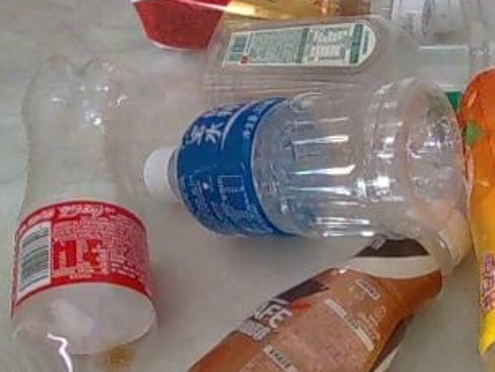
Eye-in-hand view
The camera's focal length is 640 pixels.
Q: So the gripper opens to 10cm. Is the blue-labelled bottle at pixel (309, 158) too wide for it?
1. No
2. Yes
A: 1. No
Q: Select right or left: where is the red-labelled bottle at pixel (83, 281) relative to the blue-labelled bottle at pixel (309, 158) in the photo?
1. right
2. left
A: 2. left
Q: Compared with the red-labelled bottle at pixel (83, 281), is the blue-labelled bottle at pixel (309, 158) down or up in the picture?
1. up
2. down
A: 1. up
